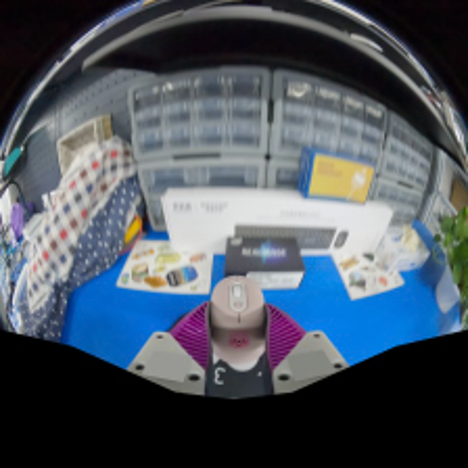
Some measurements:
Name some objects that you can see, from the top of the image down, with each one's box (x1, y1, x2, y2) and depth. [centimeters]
- clear plastic drawer cabinet: [130, 67, 270, 161], 28.4 cm
- clear plastic drawer cabinet: [270, 71, 387, 165], 26.9 cm
- yellow and blue box: [299, 148, 374, 203], 28.5 cm
- clear plastic drawer cabinet: [138, 155, 265, 230], 37.0 cm
- clear plastic drawer cabinet: [267, 159, 299, 190], 35.1 cm
- white keyboard box: [163, 188, 393, 255], 35.4 cm
- black box: [226, 238, 305, 290], 31.7 cm
- sticker sheet: [117, 240, 213, 295], 37.6 cm
- sticker sheet: [334, 253, 403, 301], 34.0 cm

